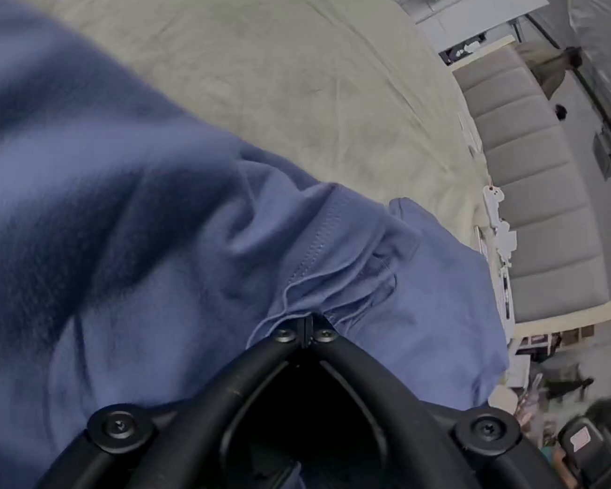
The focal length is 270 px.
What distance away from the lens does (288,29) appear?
0.478 ft

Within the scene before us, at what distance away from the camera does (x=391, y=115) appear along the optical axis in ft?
0.788

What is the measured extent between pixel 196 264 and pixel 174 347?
0.031m

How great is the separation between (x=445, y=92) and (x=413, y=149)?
0.504 metres

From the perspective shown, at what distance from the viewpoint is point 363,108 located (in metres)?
0.198

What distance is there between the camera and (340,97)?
17.5 centimetres

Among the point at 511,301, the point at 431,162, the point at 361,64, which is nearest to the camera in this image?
the point at 361,64

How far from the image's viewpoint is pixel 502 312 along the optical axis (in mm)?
549

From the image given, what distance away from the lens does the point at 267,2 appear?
13.5cm

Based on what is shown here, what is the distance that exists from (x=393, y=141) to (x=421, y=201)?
0.223ft

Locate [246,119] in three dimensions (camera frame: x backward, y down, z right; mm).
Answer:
(-112, -57, -28)

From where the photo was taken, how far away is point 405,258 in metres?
0.147

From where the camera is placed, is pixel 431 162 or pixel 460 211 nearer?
pixel 431 162

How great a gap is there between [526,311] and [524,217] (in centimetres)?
30.7

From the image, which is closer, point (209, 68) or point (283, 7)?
point (209, 68)

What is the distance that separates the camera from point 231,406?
0.062 m

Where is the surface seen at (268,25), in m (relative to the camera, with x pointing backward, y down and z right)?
(-0.131, -0.139, -0.025)

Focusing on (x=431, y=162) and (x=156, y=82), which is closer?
(x=156, y=82)

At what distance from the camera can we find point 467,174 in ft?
1.607

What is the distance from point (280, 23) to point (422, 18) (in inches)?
149.13

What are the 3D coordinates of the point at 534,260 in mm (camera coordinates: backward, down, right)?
(-650, 86, 727)

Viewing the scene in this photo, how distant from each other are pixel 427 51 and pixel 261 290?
0.893m

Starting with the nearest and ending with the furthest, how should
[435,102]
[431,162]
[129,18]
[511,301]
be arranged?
[129,18], [431,162], [435,102], [511,301]
